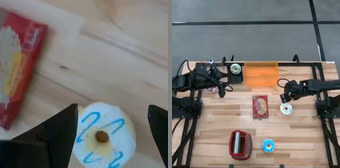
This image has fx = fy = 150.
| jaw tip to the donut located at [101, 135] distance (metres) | 0.088 |
